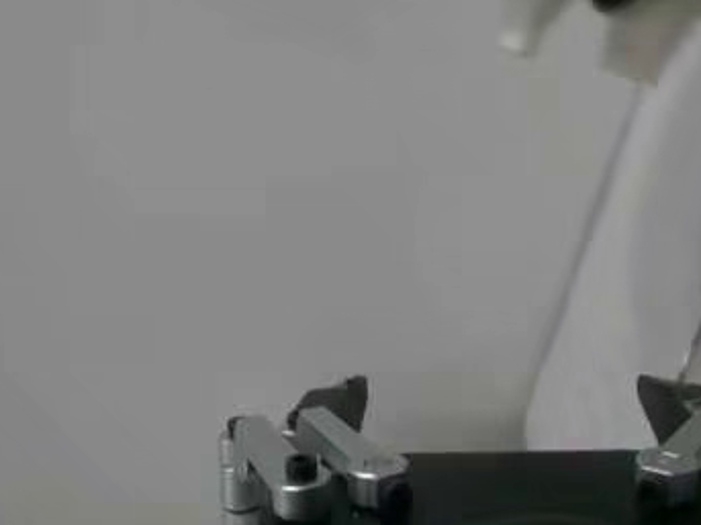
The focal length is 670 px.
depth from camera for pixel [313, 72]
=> 25.5 in.
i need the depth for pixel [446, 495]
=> 6.3 in.
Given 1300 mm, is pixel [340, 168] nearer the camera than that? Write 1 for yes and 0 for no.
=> 1
